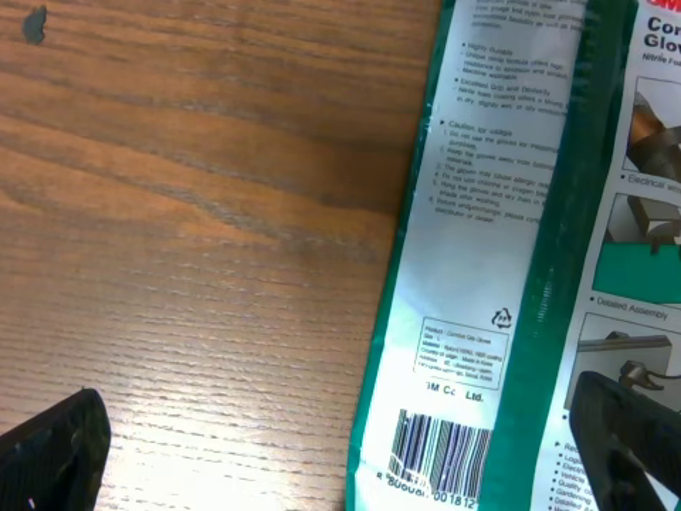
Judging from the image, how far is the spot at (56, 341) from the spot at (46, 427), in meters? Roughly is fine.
0.13 meters
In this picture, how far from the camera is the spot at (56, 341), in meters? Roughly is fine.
0.19 meters
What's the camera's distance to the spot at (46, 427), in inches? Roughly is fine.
3 inches
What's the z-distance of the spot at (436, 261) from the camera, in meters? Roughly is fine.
0.18 meters
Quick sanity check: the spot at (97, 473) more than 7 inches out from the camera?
nope
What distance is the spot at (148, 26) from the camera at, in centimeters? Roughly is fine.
19 centimeters
